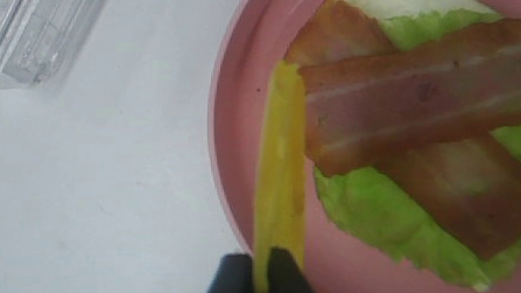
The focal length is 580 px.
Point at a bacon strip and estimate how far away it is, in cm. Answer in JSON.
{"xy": [477, 81], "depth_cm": 24.5}
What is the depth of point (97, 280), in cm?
30.9
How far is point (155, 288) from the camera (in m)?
0.304
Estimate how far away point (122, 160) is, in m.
0.306
